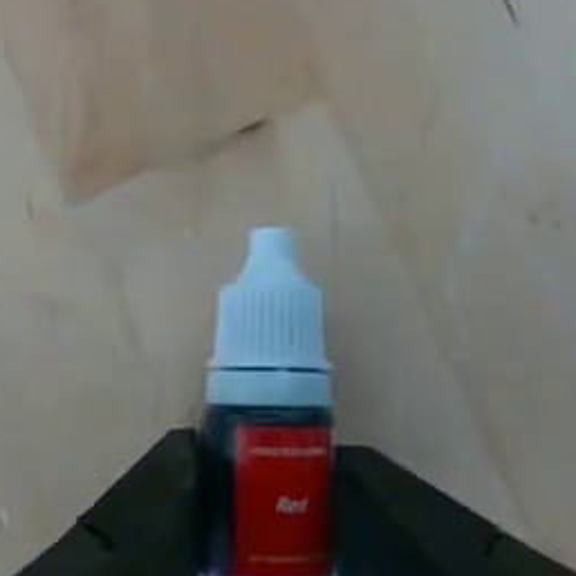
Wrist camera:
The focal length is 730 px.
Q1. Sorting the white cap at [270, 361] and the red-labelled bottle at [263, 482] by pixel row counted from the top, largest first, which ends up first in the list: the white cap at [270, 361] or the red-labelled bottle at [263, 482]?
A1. The red-labelled bottle.

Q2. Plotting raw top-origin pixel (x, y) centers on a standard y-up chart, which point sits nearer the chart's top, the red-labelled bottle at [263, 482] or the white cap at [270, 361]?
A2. The red-labelled bottle.

